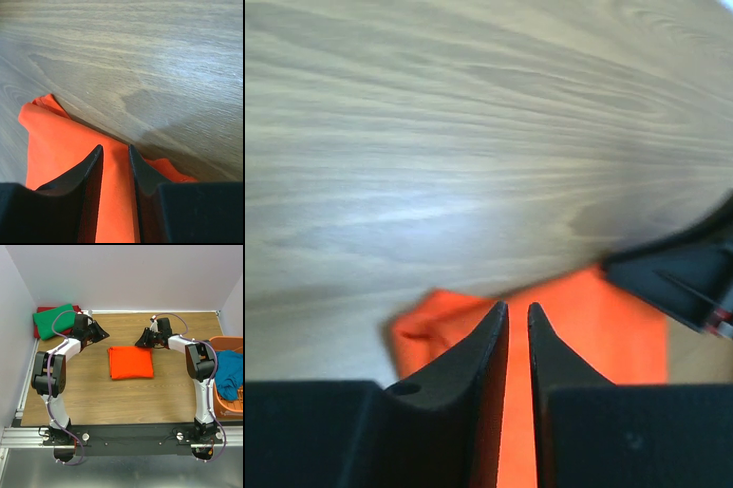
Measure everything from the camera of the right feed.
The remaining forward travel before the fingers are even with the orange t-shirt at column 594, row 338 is 72 millimeters.
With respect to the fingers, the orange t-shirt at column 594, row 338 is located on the right.
